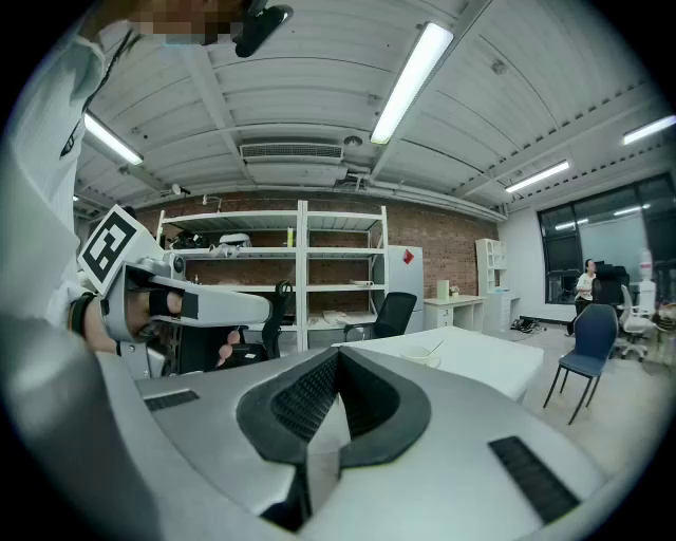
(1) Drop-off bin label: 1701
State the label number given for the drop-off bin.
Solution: The drop-off bin's label is 1701.
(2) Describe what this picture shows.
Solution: A fisheye view from a gripper shows a workshop-like room with a white table, metal shelves, several chairs, and a person in a white top on the left holding a device with a black-and-white marker.
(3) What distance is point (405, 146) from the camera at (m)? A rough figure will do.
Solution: 1.8 m
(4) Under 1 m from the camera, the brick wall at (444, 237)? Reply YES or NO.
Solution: NO
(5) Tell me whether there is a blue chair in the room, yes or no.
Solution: Yes, on the right
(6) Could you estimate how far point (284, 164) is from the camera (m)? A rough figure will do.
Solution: 1.8 m
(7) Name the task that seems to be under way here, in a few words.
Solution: Holding something in a gripper
